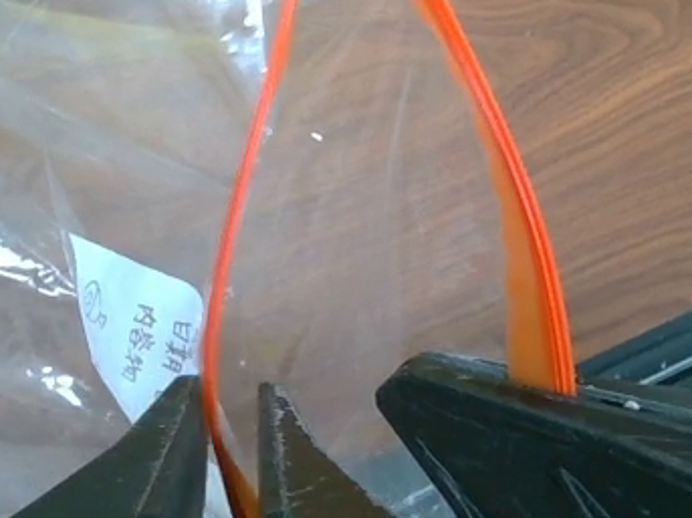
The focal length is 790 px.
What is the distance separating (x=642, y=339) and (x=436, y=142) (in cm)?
18.8

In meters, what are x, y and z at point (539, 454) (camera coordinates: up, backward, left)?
(-0.035, -0.142, -0.034)

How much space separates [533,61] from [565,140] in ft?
0.16

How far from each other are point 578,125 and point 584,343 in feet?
0.41

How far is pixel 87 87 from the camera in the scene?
0.32 metres

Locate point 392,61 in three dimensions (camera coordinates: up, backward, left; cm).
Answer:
(9.7, -39.0, -2.2)

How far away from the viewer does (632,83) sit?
0.47 m

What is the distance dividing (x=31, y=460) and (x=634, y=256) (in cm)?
35.2

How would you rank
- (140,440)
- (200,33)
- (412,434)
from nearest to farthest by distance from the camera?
(140,440)
(412,434)
(200,33)

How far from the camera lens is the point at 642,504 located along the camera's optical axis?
0.13m

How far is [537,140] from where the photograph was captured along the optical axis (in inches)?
17.25

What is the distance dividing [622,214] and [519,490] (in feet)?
1.17

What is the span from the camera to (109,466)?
9.9cm

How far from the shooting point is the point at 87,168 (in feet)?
1.05

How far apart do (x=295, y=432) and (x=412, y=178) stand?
0.948 feet

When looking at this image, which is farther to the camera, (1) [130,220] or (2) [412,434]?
(1) [130,220]

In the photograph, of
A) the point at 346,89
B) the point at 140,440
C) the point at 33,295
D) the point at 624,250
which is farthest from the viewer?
the point at 624,250

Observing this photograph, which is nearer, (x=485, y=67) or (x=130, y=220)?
(x=130, y=220)

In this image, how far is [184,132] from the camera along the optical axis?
33.9 centimetres

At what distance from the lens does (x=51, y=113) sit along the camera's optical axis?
31.1cm

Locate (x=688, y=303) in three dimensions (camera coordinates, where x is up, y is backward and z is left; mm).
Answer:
(-28, -505, -211)

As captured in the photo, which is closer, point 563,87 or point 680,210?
point 563,87

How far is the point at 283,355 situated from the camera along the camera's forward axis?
36.7cm
